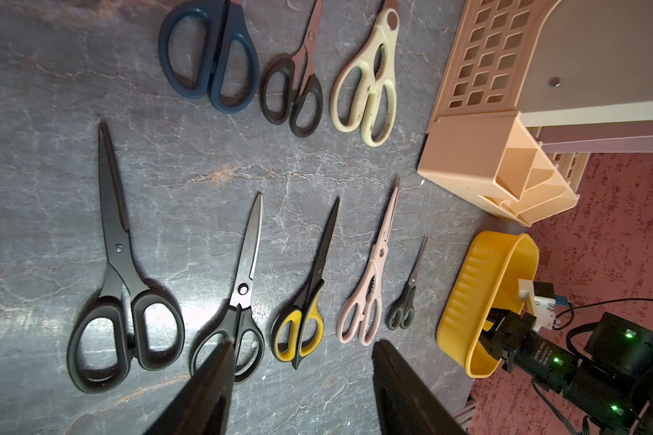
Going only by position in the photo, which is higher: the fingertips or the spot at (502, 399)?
The fingertips
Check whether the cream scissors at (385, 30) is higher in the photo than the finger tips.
Yes
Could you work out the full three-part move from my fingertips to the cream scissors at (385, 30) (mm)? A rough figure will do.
Right: 81 mm / up: 128 mm / forward: 229 mm
